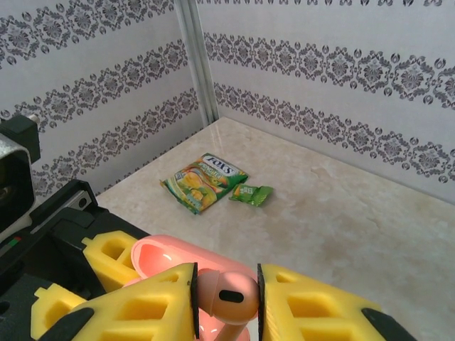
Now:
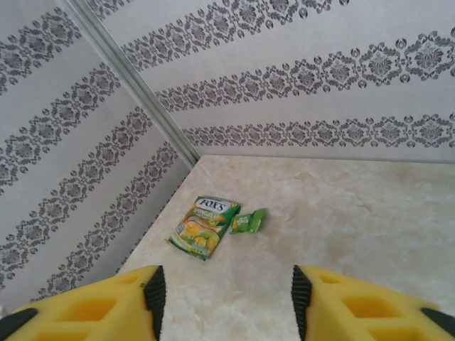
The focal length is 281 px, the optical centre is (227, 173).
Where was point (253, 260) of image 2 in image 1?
[245, 231]
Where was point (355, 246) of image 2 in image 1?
[353, 254]
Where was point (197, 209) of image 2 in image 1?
[202, 164]
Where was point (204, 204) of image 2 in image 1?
[211, 161]
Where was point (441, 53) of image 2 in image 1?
out of view
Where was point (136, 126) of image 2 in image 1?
[172, 59]
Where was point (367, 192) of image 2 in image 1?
[381, 209]
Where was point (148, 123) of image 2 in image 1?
[184, 61]
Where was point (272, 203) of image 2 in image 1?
[280, 185]
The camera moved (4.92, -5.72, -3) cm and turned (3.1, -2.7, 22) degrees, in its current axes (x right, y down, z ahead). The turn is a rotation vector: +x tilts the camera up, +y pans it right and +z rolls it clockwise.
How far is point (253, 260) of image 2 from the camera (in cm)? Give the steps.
Same point in image 1: (245, 231)
Lens distortion: small
With the camera's turn undone = (245, 231) rotated by (-3.1, 2.7, -22) degrees = (282, 233)
Disparity in x = 282 - 253 = 29 px
Pixels from centre = 282 - 227 = 55 px
Depth = (focal length * move right - pixels from centre * move ahead) / disparity = (281 * 4.92 - 55 * (-3)) / 29 = (1382.52 - (-165)) / 29 = 1547.52 / 29 = 53.4 cm
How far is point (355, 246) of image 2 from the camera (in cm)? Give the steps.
Same point in image 1: (353, 254)
Lens distortion: small
With the camera's turn undone = (353, 254) rotated by (-3.1, 2.7, -22) degrees = (396, 214)
Disparity in x = 396 - 355 = 41 px
Pixels from centre = 396 - 227 = 169 px
Depth = (focal length * move right - pixels from centre * move ahead) / disparity = (281 * 4.92 - 169 * (-3)) / 41 = (1382.52 - (-507)) / 41 = 1889.52 / 41 = 46.1 cm
